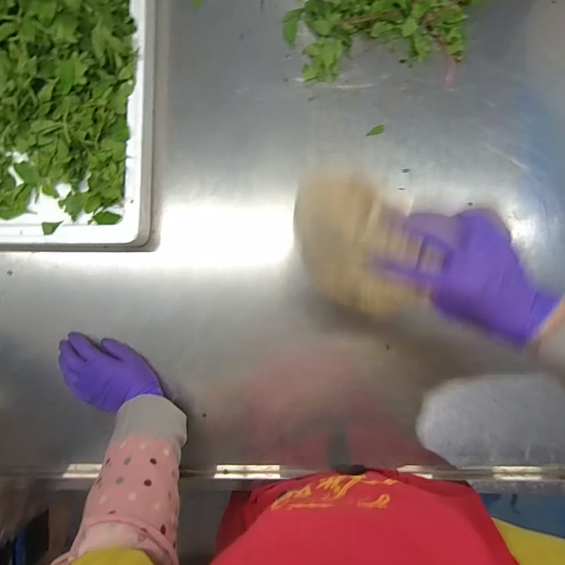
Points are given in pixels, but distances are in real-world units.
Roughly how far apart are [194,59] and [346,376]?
1.840 ft

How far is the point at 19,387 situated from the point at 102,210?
1.081ft

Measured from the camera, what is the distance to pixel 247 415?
57.3 cm

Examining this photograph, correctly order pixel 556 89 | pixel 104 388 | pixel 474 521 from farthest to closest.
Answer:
pixel 556 89 > pixel 104 388 > pixel 474 521

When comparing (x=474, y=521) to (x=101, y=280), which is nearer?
(x=474, y=521)

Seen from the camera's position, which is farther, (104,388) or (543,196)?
(543,196)

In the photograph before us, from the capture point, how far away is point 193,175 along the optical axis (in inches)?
22.68

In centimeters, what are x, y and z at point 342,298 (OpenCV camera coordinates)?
(6.0, 1.6, 39.2)

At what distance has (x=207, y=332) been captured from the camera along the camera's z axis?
576mm

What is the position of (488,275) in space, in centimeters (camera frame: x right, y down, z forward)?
(18.0, -0.7, 34.5)

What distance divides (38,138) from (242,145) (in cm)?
31.6

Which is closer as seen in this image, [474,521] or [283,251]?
[474,521]

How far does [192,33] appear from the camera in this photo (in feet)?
1.894

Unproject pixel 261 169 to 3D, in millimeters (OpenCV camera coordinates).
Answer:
(-37, -180, 576)

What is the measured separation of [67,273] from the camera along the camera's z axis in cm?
56.6

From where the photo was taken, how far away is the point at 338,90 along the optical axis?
57.2cm

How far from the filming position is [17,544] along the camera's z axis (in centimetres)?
115.9

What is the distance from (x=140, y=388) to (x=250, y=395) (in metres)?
0.167

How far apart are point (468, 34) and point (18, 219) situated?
0.757 meters

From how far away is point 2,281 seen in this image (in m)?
0.570

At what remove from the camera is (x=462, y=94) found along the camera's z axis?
568mm

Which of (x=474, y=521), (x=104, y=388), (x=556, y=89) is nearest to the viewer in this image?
(x=474, y=521)

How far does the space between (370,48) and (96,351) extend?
63.1 cm
